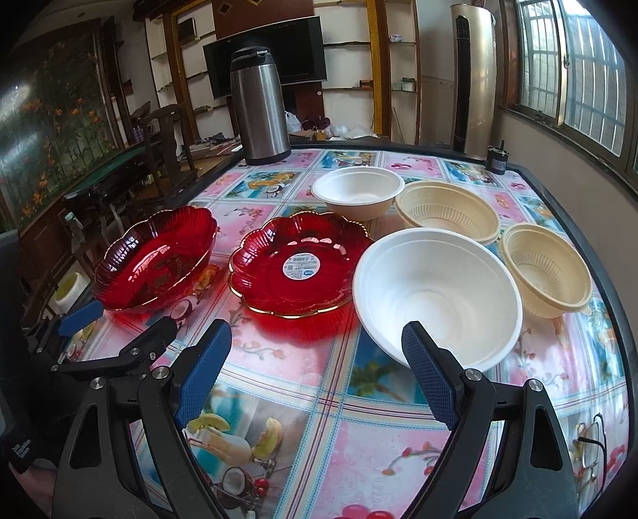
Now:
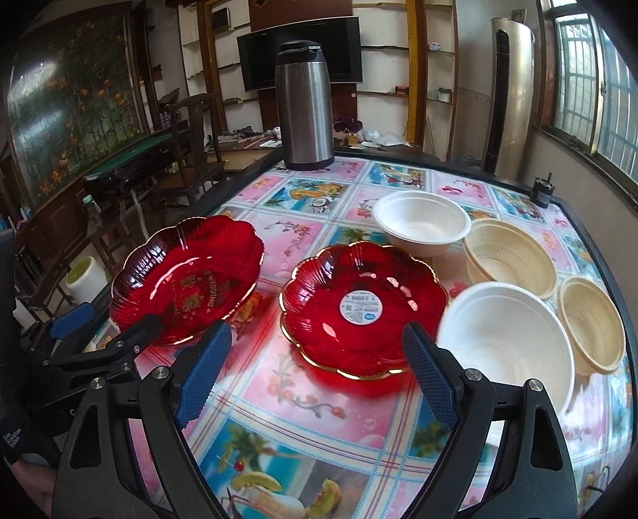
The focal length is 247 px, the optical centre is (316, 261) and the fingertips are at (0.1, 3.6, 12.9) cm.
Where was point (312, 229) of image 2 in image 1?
[265, 211]
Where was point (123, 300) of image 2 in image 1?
[105, 285]
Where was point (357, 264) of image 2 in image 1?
[298, 231]
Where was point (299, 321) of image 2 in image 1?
[243, 279]
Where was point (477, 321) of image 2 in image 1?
[407, 266]
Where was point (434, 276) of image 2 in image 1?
[366, 232]
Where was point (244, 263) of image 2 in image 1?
[204, 244]
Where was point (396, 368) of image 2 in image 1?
[326, 307]
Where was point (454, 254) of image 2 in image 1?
[393, 216]
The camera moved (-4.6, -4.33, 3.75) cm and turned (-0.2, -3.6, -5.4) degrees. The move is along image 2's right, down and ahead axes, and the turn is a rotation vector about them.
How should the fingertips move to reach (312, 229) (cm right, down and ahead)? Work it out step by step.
In image 1: (265, 211)
Lens distortion: too large to triangulate
Depth ≈ 36.1 cm
Right of the camera = (x − centre x) × depth / focal length = (312 − 316) × 36.1 / 247 = -0.6 cm
Down from the camera = (y − centre y) × depth / focal length = (229 − 261) × 36.1 / 247 = -4.7 cm
From the fingertips = (right, down, depth) − fingertips = (-0.6, -4.7, 36.1) − (0.1, 3.6, 12.9) = (-0.7, -8.3, 23.2) cm
If I closed now, would that point be between the fingertips? no
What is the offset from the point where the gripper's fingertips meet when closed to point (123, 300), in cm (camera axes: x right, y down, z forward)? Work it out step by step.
In image 1: (105, 285)
Lens distortion: too large to triangulate
Depth ≈ 22.4 cm
Right of the camera ≈ -23.0 cm
Down from the camera ≈ 4.6 cm
From the fingertips = (right, down, depth) − fingertips = (-23.0, 4.6, 22.4) − (0.1, 3.6, 12.9) = (-23.1, 1.0, 9.5) cm
If I closed now, would that point be between the fingertips? no
